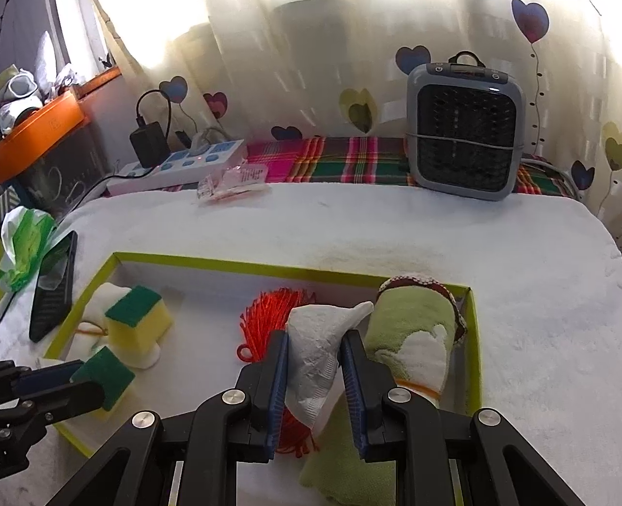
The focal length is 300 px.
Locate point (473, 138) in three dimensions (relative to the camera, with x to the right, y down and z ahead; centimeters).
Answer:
(14.7, -10.6, 22.8)

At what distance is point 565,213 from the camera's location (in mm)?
228

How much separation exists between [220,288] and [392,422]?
6.24 inches

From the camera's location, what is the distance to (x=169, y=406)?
0.151 metres

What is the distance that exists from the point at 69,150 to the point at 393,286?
2.131ft

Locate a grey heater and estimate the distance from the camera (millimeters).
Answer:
(464, 128), 228 millimeters

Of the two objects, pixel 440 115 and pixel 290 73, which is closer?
pixel 440 115

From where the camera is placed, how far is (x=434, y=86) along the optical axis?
218mm

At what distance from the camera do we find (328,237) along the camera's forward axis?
24.8 centimetres

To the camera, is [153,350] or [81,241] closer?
[153,350]

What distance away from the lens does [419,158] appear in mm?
268

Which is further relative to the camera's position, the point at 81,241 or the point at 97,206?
the point at 97,206

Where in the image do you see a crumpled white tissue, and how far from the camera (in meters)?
(319, 351), 0.106 meters

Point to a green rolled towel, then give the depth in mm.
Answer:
[411,356], 112 mm

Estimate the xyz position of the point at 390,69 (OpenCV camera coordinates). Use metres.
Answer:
(0.099, -0.233, 0.316)

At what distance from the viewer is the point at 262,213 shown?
28.7 centimetres

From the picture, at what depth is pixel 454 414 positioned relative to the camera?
7.0cm

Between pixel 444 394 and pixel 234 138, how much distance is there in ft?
1.509

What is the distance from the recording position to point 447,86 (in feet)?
0.695

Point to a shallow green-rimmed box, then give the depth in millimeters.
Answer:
(473, 327), 133 millimeters

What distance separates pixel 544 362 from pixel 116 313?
10.89 inches
